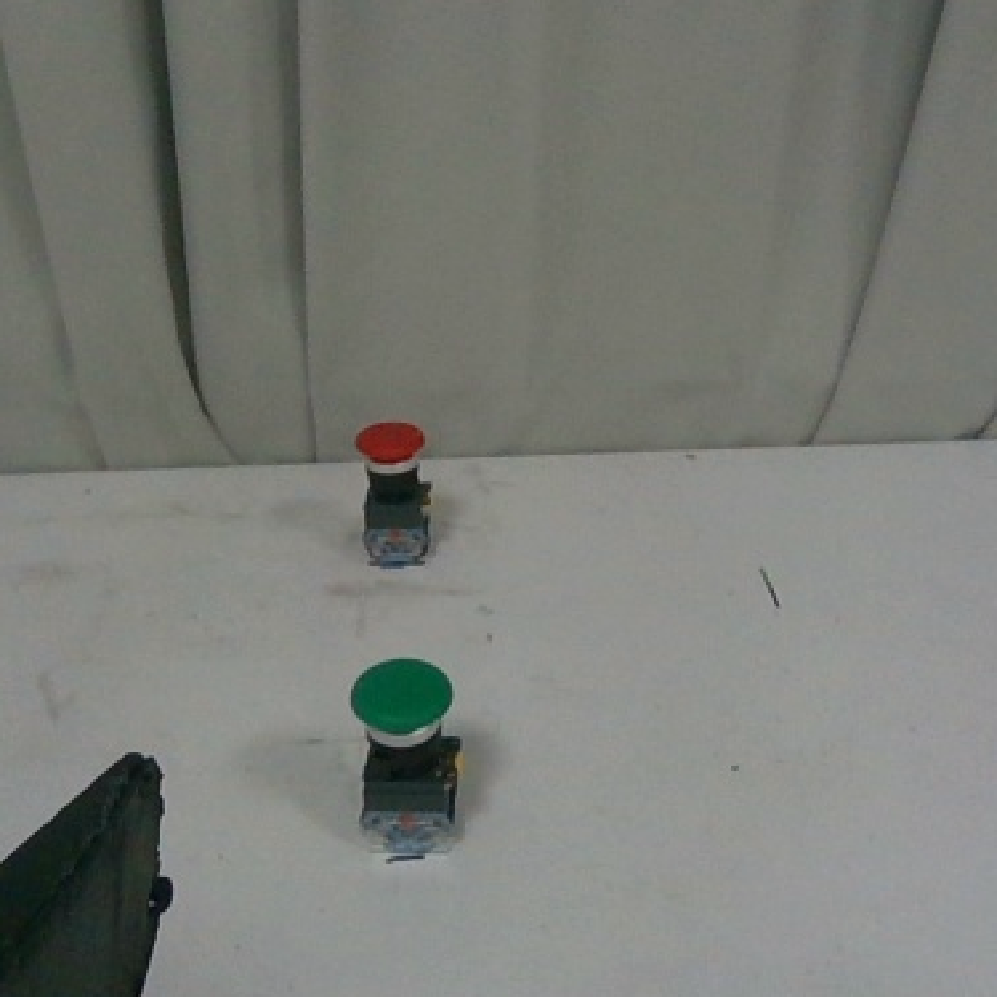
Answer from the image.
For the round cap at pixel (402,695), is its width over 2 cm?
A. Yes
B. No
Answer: A
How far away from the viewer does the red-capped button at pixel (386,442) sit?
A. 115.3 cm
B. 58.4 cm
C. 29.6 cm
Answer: B
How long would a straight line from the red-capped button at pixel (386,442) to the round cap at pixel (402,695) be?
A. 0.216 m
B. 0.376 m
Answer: A
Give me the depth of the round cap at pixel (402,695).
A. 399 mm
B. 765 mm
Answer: A
